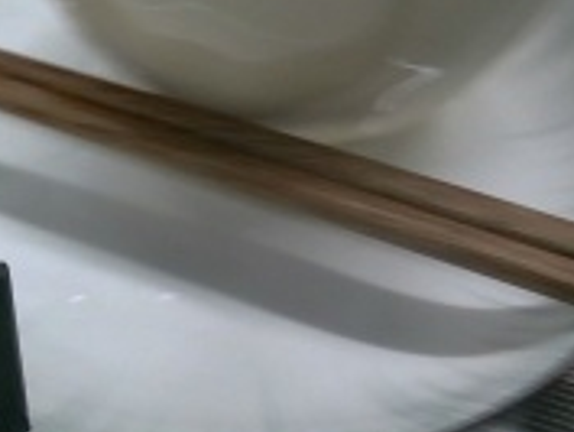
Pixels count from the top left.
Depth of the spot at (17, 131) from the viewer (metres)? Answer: The camera is 0.161 metres from the spot at (17, 131).
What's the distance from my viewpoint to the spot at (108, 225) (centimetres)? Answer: I'd estimate 14.9 centimetres.
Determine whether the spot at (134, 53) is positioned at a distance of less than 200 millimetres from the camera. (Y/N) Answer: Y
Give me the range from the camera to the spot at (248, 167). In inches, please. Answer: 4.9 inches, roughly.
